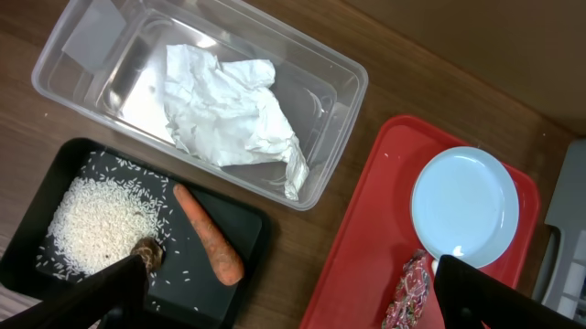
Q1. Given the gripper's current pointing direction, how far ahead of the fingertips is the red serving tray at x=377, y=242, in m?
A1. Close to 0.274 m.

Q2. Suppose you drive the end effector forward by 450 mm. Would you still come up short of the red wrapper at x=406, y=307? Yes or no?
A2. no

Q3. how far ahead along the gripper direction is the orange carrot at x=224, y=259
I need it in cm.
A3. About 21.0 cm along the axis.

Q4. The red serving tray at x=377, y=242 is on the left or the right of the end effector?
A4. The answer is right.

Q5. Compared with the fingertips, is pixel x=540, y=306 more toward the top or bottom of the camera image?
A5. Pixel x=540, y=306 is nearer the bottom of the camera image than the fingertips.

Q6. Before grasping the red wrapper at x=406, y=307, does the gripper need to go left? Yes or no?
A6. no

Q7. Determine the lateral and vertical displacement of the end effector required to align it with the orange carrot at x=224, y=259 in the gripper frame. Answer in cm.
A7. Move the gripper 8.5 cm to the left and 19.6 cm down.

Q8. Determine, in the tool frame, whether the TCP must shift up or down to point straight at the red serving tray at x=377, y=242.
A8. Go down.

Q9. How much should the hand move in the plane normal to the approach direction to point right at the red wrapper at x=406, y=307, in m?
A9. The sideways and vertical offset from the gripper's axis to the red wrapper at x=406, y=307 is 0.164 m to the right and 0.304 m down.

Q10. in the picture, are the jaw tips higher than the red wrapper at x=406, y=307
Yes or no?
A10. Yes.

